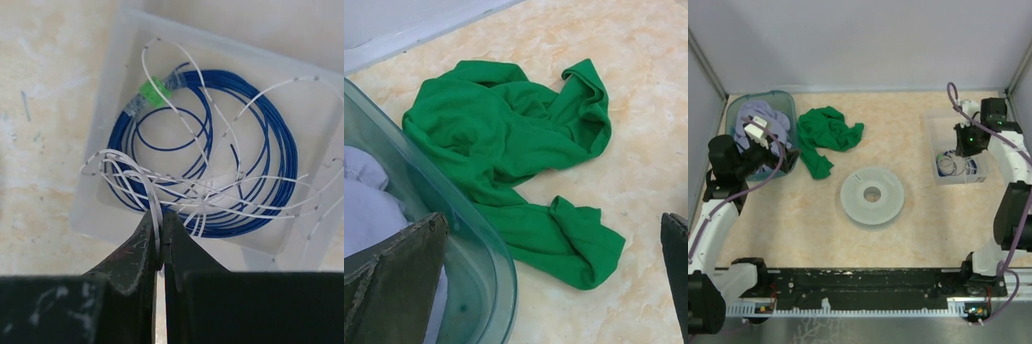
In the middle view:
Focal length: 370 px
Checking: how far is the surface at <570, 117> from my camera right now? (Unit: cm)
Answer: 43 cm.
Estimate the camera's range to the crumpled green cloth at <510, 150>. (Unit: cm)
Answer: 38 cm.
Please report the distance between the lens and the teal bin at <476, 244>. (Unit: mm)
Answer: 308 mm.
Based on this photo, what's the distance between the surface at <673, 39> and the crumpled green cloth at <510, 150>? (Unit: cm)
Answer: 31 cm.
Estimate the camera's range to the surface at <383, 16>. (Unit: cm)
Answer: 53 cm.
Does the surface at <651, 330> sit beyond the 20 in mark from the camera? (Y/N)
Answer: N.
